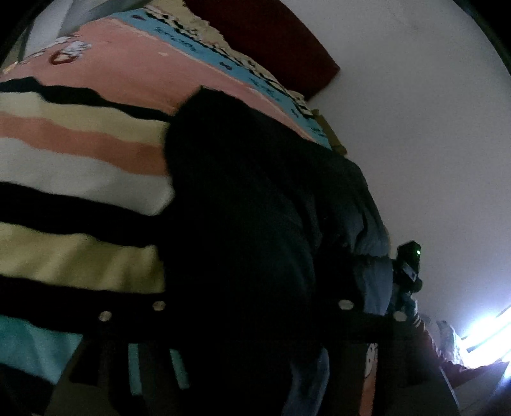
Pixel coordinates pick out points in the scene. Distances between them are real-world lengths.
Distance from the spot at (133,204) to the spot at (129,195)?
0.9 cm.

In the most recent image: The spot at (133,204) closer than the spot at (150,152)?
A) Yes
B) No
A

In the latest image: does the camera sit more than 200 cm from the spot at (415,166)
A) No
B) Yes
A

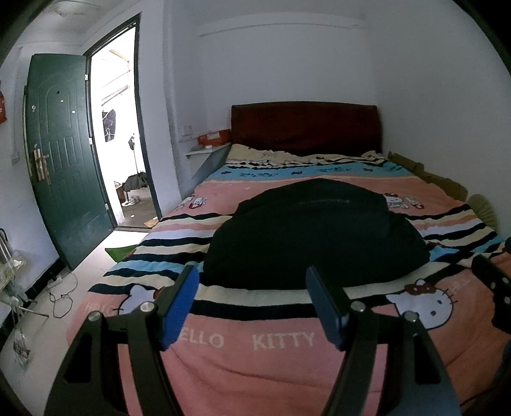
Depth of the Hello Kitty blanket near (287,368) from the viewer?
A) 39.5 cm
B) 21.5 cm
B

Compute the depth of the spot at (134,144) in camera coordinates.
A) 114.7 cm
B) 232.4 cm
B

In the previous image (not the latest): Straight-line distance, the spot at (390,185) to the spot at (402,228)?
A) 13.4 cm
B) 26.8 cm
B

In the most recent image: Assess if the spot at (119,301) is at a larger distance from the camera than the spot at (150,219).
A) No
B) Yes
A

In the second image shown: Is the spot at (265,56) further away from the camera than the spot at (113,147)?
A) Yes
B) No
B

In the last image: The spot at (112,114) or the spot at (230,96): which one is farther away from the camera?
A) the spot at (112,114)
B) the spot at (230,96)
A

